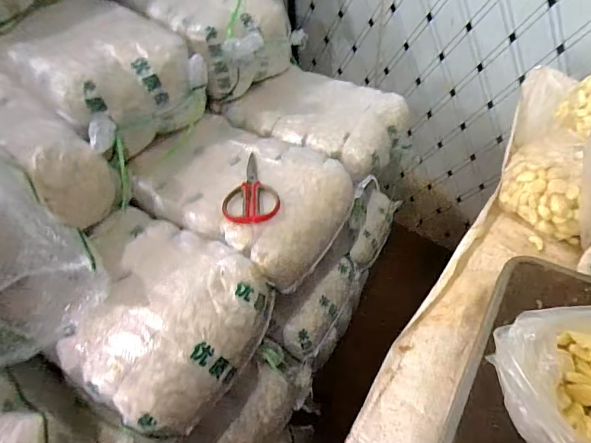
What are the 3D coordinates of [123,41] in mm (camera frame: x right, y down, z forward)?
(-316, -333, 767)

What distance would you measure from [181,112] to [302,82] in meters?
0.33

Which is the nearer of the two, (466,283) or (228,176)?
(466,283)

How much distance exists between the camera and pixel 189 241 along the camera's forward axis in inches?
27.19

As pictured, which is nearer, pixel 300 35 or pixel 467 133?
pixel 300 35

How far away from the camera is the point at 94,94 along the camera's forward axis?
0.71m

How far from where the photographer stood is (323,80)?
99.4 cm

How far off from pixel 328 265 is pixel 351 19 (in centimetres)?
78.9

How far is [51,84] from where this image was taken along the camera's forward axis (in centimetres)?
75.2

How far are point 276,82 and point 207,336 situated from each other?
662 millimetres

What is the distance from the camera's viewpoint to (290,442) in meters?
0.98

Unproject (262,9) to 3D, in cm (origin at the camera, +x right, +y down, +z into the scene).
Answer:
(-7.0, -46.0, 88.9)

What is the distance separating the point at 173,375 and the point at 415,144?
1.12 metres

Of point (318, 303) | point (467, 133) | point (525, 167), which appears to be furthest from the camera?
point (467, 133)

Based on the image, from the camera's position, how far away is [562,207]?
1.916 ft

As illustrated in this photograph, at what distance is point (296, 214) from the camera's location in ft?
2.27

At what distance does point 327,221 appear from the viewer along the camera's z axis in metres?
0.73

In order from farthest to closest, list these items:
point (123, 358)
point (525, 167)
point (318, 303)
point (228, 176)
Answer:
point (318, 303), point (228, 176), point (525, 167), point (123, 358)

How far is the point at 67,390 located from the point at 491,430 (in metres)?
0.62

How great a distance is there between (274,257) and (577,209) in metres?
0.46

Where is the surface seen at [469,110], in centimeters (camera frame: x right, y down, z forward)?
(51.8, -33.0, 119.3)

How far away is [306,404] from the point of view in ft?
3.36

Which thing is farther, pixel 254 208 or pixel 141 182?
pixel 141 182
